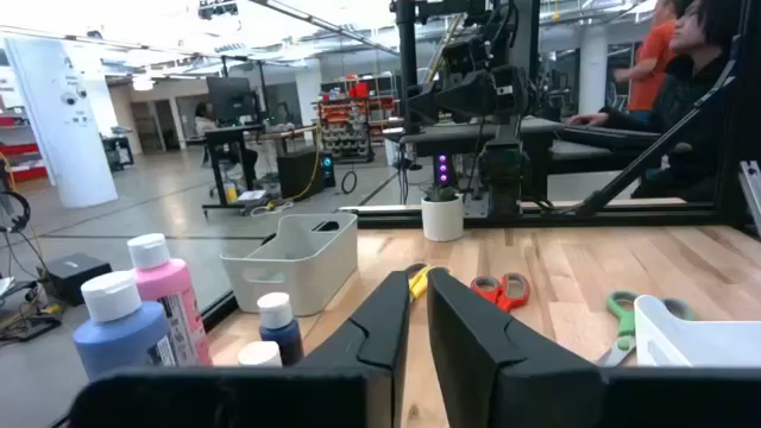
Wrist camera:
After exchanging the two side halves of this picture, would the left half contain the orange scissors?
Yes
If the rule is 'grab the orange scissors unless it is closer to the camera than the blue bottle at pixel (120, 339)', should the orange scissors be grabbed?
Yes
Applying a synthetic depth-of-field filter focused right near the lens, which would lose less detail, the orange scissors or the blue bottle at pixel (120, 339)?
The blue bottle
If every pixel's x is replaced by image width minus x, does the orange scissors then sit to the left or right of the blue bottle at pixel (120, 339)?
Left
